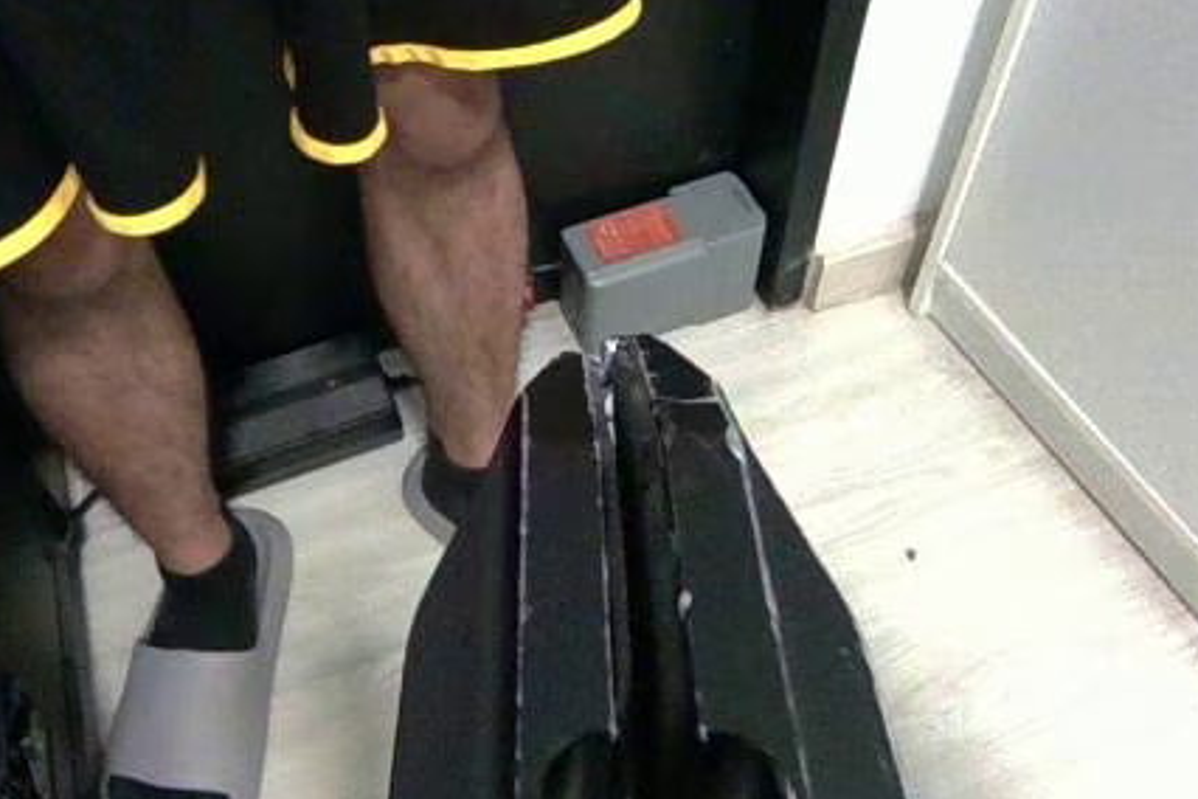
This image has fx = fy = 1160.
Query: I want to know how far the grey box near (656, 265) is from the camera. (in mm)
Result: 993
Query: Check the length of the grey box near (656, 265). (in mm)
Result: 189
